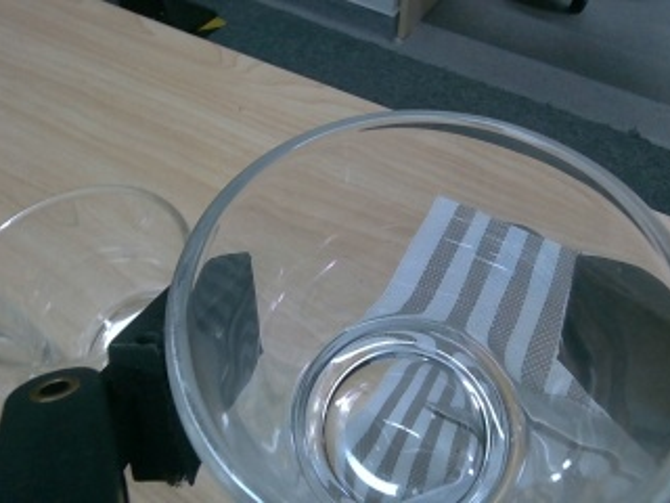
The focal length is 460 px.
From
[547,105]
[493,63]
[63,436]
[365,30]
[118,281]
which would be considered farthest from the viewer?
[365,30]

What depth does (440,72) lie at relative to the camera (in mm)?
1330

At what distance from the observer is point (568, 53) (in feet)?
4.539

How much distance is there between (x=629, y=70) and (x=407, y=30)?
703mm

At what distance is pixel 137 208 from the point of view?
0.186m

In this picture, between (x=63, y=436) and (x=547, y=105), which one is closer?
(x=63, y=436)

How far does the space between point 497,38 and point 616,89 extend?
1.315 ft

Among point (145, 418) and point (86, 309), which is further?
point (86, 309)

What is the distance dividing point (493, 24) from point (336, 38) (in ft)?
1.752

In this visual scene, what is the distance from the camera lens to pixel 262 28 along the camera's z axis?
1.463 meters

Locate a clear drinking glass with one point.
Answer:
[432,315]

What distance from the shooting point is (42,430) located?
0.056 meters

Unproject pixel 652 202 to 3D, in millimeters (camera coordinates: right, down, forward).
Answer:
(776, -120, 1045)

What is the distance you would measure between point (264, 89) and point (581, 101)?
122.3 centimetres

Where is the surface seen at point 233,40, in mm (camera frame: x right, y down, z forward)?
(-310, -650, 1425)

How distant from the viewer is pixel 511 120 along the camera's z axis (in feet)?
3.961

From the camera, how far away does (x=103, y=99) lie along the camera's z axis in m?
0.338

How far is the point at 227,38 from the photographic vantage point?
1430 millimetres
